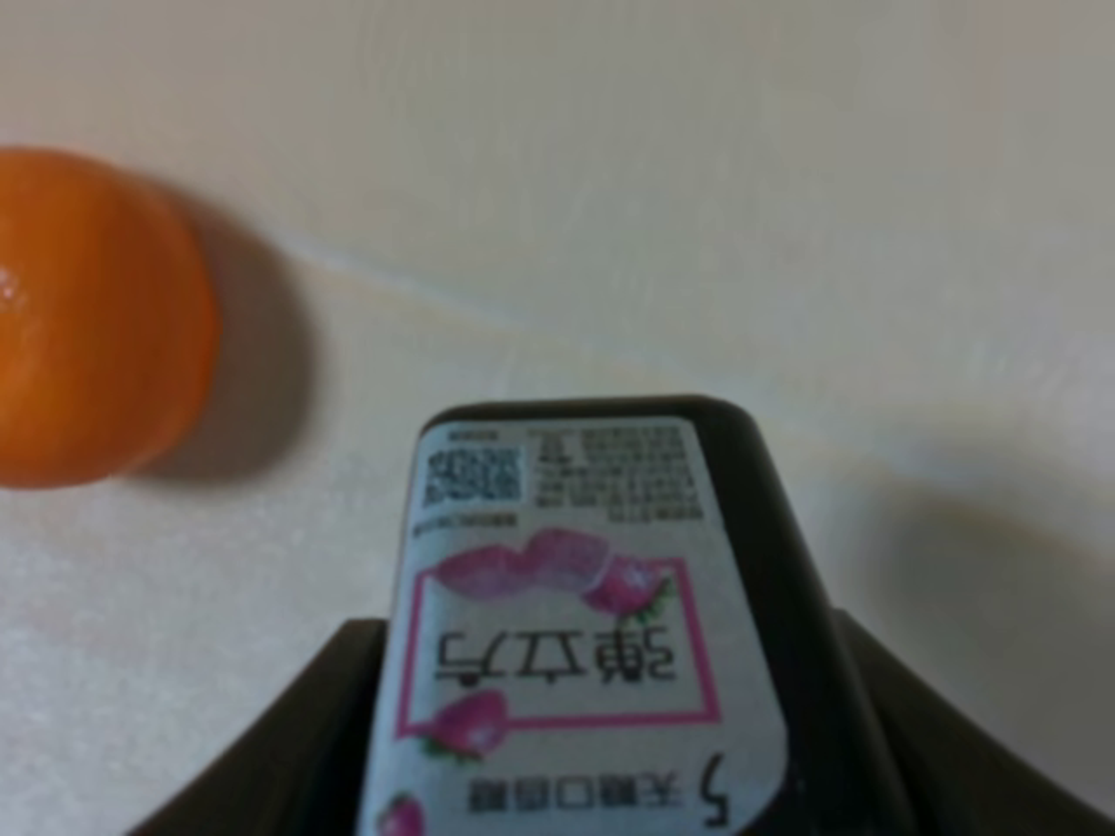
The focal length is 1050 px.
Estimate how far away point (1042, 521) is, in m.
0.247
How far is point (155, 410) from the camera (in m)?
0.232
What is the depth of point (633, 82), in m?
0.237
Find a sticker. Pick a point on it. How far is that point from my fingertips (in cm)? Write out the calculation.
Where the fingertips would meet: at (594, 694), depth: about 12.0 cm
Sticker: at (575, 687), depth: about 8.3 cm
Ahead = object depth - fingertip depth = 8.3 - 12.0 = -3.7 cm
Right of the fingertips: about -0.3 cm
Down from the fingertips: about -1.0 cm
Straight-line distance = sqrt(ahead^2 + right^2 + down^2) = sqrt((-3.7)^2 + (-0.3)^2 + (-1.0)^2) = 3.8 cm
